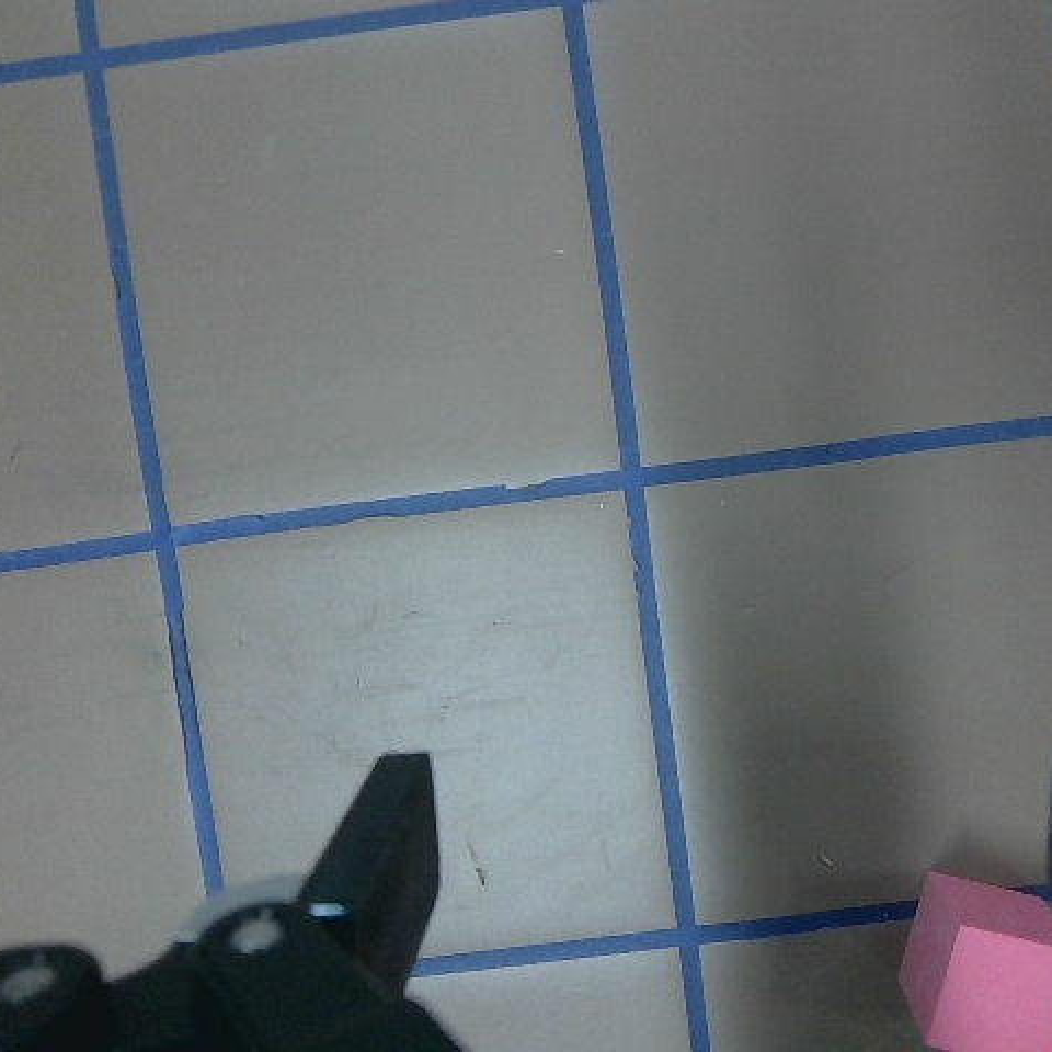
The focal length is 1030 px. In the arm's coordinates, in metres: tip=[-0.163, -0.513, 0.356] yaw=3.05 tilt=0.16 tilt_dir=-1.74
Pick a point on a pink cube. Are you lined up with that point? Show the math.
Pink cube: at (989, 976)
Going straight down, the gripper lands at: (701, 569)
Error right in the picture ~ 0.127 m
Error up in the picture ~ -0.182 m
Picture right, in the arm's axes = (cos(yaw), sin(yaw)) = (cos(3.05), sin(3.05)) = (-0.996, 0.091)
Picture up, in the arm's axes = (-sin(yaw), cos(yaw)) = (-0.091, -0.996)
Move = error right * picture right + error up * picture up = 0.127 * (-0.996, 0.091) + (-0.182) * (-0.091, -0.996) = (-0.110, 0.193) m
Target = tip + move = (-0.163, -0.513) + (-0.110, 0.193) = (-0.273, -0.320) m
Distance to move = sqrt((-0.110)**2 + 0.193**2) = 0.222 m
Lined up (within 0.02 m)? 0.222 >= 0.02, so no
